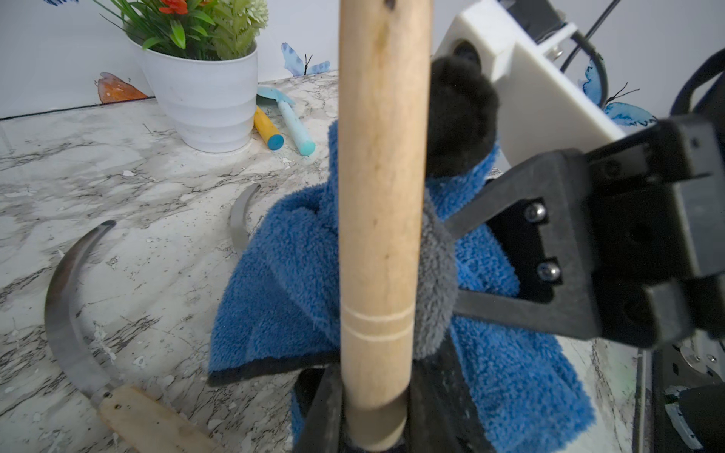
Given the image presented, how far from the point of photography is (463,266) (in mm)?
92

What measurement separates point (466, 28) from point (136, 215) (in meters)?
0.330

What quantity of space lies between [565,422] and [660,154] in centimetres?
8.1

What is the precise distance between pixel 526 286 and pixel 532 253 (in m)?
0.012

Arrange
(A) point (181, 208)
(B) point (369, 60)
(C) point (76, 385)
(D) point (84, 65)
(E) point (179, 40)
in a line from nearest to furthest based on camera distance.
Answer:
(B) point (369, 60) → (C) point (76, 385) → (E) point (179, 40) → (A) point (181, 208) → (D) point (84, 65)

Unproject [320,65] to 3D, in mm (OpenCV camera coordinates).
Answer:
(-105, -359, 590)

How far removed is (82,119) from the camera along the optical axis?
330 mm

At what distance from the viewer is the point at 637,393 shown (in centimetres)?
27.3

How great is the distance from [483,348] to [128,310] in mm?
271

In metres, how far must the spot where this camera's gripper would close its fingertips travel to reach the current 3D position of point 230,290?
0.066

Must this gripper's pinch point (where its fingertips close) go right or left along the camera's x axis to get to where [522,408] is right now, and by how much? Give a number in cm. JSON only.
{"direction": "right", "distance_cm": 5.0}

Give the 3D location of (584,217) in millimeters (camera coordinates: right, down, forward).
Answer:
(73, -4, 86)

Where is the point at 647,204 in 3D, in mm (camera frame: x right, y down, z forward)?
(81, -7, 74)

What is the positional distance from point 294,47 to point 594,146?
59.0 centimetres

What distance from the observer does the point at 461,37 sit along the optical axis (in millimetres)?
101

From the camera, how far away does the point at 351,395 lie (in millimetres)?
64

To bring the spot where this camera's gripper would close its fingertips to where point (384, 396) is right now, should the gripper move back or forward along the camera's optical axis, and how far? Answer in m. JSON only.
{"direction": "back", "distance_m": 0.034}

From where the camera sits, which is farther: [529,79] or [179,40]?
[179,40]

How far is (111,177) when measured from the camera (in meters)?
0.287

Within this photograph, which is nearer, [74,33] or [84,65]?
[74,33]

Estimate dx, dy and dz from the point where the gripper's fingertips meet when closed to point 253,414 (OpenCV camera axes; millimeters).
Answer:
(-85, 78, 95)

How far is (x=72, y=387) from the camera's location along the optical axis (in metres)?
0.177

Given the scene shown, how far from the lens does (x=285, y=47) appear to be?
0.515 m

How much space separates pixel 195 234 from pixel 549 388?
0.306 meters

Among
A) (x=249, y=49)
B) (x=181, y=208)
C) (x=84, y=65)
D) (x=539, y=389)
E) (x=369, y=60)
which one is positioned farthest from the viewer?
(x=84, y=65)

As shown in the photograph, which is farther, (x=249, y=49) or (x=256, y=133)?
(x=256, y=133)

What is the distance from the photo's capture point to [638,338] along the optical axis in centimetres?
7.6
